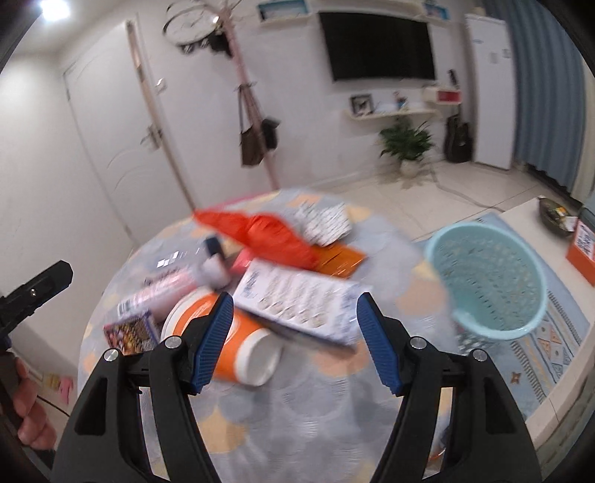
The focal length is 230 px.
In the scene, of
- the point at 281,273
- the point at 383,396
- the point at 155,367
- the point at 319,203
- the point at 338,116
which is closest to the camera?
the point at 155,367

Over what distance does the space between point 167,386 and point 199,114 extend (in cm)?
179.0

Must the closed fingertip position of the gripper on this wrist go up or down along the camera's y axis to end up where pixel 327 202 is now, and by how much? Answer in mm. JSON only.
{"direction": "up", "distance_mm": 101}

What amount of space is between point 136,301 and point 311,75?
177.2 centimetres

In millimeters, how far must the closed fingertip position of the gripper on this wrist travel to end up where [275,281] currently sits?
95

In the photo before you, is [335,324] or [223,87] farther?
[223,87]

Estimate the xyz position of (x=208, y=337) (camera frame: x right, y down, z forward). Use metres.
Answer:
(-0.035, 0.038, 0.081)

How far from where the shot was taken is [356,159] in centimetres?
185.8

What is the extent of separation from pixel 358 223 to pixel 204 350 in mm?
280

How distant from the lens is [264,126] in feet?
4.36

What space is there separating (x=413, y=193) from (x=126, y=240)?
259.4cm

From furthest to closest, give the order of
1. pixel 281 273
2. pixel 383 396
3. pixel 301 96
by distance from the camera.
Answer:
pixel 301 96
pixel 281 273
pixel 383 396

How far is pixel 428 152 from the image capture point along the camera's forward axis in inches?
76.22

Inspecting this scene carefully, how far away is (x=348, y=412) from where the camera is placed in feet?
0.48

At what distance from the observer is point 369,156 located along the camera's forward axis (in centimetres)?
186.5

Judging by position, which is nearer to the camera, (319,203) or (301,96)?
(319,203)

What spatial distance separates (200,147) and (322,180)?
1.05 m

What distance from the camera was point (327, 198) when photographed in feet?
1.26

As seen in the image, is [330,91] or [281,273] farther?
[330,91]

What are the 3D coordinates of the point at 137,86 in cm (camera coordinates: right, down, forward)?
(-117.1, -113.3, 106.8)

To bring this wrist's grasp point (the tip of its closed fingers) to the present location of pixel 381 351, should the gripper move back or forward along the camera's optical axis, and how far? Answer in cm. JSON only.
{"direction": "back", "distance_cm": 4.9}

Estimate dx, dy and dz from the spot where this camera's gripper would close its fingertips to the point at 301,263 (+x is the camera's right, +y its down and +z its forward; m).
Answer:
(0.002, -0.016, 0.086)

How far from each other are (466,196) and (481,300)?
1.52 meters

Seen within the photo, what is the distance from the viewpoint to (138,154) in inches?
54.49

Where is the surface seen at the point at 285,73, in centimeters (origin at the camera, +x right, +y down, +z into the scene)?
(-8.7, -122.5, 134.0)

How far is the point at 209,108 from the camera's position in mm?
1379

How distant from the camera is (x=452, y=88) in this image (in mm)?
1470
